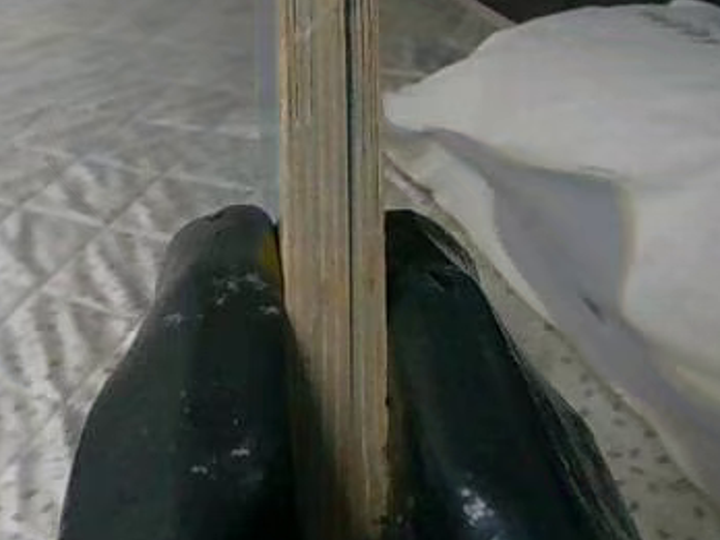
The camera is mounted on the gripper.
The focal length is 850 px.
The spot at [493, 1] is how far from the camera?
106.3 centimeters
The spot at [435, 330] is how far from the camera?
6.9 centimeters
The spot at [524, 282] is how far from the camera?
64.1 centimeters
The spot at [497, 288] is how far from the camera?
66.9 centimeters
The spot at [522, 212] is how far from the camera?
61.0 centimeters
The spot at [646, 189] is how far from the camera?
54.1 centimeters
